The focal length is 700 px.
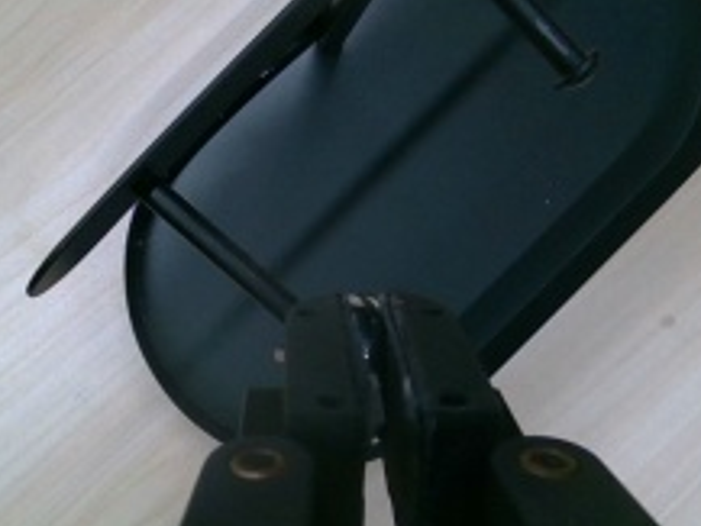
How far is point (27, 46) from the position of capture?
28.1cm

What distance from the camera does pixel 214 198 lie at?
0.291 m

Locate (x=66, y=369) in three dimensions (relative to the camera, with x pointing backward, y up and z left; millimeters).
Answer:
(-280, -44, 118)

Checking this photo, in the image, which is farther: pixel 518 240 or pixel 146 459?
pixel 518 240

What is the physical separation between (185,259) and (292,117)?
74mm

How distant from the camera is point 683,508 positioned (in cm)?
32.6

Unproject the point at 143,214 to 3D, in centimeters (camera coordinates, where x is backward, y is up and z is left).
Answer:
(-28.6, 2.0, 8.6)

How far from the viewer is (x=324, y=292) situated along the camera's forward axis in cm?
29.9

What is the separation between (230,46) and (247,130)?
0.036m

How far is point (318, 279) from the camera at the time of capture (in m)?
0.299

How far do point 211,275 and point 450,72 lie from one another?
134mm

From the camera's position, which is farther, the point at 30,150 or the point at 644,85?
the point at 644,85

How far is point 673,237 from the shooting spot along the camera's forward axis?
0.327 meters

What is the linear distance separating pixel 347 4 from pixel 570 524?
22.8 cm

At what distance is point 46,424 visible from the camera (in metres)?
0.278

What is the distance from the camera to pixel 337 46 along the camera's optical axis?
0.985ft

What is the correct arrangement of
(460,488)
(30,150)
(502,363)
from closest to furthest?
(460,488)
(30,150)
(502,363)

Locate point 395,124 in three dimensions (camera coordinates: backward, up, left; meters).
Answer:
(-0.304, 0.059, -0.018)

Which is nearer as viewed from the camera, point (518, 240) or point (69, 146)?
point (69, 146)

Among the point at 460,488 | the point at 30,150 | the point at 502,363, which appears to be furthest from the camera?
the point at 502,363

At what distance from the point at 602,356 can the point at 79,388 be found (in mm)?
228

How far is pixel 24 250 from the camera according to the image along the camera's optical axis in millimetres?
279
